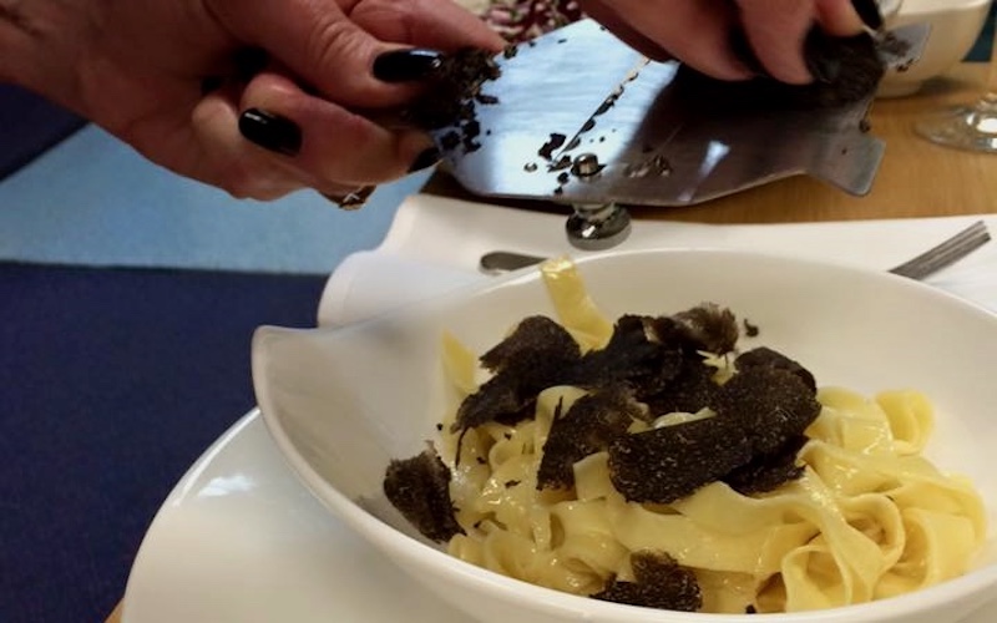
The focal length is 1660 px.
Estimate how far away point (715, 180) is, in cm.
58.1
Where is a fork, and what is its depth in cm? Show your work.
Position in the image: (905, 269)
Edges: (479, 262), (987, 239)
Apparent size = √((987 - 479)² + (262 - 239)²) = 509 px
True size ≈ 17.8 cm
Distance = focal length · true size / apparent size = 1660 · 17.8 / 509 = 58.1 cm
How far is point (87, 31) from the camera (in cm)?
63.2
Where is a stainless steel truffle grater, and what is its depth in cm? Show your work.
Position in the image: (643, 136)
Edges: (434, 136), (879, 140)
Apparent size = √((879 - 434)² + (140 - 136)²) = 445 px
True size ≈ 15.4 cm
Distance = focal length · true size / apparent size = 1660 · 15.4 / 445 = 57.4 cm
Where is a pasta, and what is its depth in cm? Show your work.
Position in the image: (719, 527)
Edges: (454, 479), (985, 527)
Apparent size = √((985 - 454)² + (527 - 479)²) = 533 px
True size ≈ 14.4 cm
Distance = focal length · true size / apparent size = 1660 · 14.4 / 533 = 44.8 cm
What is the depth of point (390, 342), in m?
0.507
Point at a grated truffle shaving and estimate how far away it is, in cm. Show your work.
Position in the image: (656, 584)
Edges: (593, 594), (699, 588)
Apparent size = √((699 - 593)² + (594 - 588)²) = 106 px
True size ≈ 2.7 cm
Distance = focal length · true size / apparent size = 1660 · 2.7 / 106 = 42.3 cm
